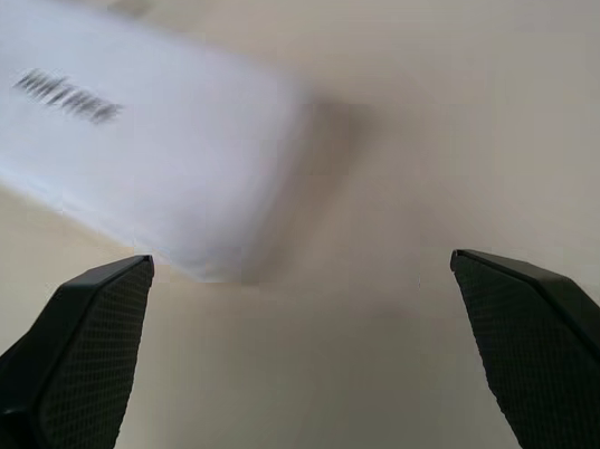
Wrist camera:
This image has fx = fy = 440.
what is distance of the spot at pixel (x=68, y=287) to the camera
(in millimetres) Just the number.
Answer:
71
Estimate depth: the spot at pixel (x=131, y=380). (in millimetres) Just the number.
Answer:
86
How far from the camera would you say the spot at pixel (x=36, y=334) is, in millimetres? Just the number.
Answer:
60
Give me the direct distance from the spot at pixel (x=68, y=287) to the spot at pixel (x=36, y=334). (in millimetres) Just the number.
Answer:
11
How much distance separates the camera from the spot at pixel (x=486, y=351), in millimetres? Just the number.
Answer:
90
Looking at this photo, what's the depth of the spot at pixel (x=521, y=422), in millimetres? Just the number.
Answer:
78
